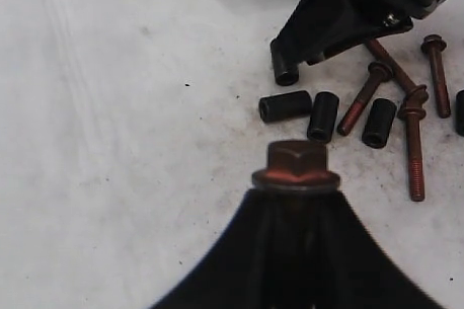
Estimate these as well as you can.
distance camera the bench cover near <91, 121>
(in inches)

around 12.2in

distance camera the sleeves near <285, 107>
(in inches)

around 13.2in

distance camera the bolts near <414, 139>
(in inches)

around 13.9in

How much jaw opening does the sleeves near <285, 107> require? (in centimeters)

around 1.7cm

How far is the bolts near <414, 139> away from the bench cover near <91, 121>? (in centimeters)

around 21.6cm

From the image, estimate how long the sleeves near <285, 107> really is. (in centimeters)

around 3.6cm

